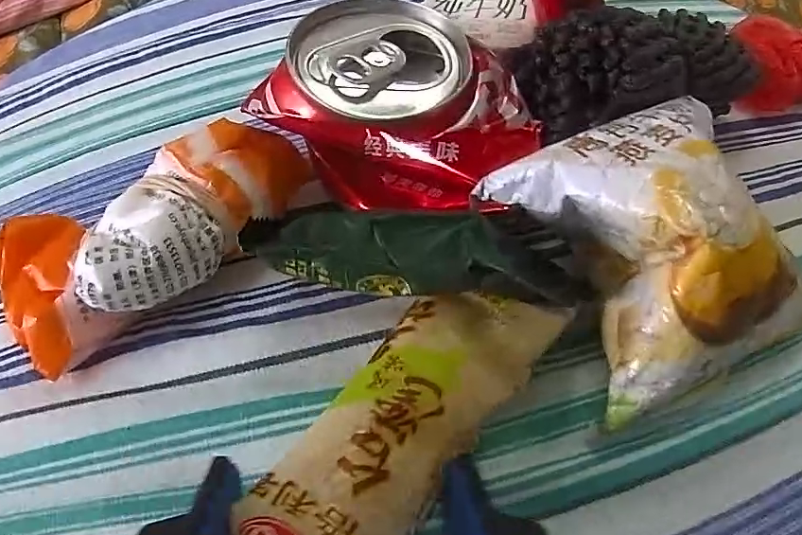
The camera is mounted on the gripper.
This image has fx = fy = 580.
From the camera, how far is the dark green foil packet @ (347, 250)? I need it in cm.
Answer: 13.4 centimeters
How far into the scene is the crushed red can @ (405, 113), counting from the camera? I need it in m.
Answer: 0.146 meters
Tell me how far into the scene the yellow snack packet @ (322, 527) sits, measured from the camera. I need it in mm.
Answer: 102 millimeters
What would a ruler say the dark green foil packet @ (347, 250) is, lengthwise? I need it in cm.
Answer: 7.6 centimeters
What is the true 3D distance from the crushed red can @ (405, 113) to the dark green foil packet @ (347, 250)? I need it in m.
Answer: 0.044 meters
